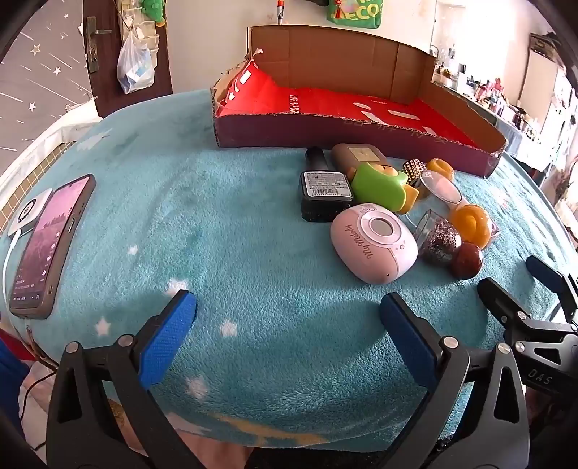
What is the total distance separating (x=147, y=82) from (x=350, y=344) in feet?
3.81

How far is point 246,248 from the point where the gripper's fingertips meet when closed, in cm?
3.4

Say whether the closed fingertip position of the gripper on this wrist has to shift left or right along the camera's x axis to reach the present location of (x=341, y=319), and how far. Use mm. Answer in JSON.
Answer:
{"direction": "right", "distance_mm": 28}

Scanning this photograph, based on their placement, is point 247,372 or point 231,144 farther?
point 231,144

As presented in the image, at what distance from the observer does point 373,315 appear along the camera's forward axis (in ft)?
0.34

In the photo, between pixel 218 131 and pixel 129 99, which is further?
pixel 129 99

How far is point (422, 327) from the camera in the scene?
7.1cm

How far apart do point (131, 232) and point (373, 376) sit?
0.581 feet

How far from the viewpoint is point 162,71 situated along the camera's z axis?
941mm

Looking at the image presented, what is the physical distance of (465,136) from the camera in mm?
246

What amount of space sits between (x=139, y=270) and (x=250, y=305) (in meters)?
0.07

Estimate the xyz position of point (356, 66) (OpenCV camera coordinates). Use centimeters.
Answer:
(13.4, -31.9, 33.2)

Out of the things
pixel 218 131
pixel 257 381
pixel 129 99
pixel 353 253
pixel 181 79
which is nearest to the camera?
pixel 257 381

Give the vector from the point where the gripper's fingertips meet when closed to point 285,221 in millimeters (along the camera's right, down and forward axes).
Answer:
(-1, -41, 16)

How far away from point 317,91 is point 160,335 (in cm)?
43.7

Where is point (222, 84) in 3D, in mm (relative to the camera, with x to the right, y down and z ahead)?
(-67, -153, 190)

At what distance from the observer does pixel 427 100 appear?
1.074 ft

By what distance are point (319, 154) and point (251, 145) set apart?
71 mm

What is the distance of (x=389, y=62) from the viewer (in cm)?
31.2

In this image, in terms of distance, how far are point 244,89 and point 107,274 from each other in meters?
0.29

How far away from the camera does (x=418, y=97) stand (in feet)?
1.17

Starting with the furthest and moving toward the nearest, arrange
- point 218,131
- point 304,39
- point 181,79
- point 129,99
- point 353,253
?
point 181,79 > point 129,99 > point 304,39 > point 218,131 > point 353,253

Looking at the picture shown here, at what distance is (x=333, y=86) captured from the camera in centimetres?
37.0

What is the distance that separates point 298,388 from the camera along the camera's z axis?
0.265 ft

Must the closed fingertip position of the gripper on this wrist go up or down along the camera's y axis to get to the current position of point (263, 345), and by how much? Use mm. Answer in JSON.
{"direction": "down", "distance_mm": 19}

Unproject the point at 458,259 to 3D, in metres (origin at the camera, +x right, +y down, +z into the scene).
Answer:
(0.111, 0.019, 0.112)

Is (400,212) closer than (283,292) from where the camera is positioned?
No
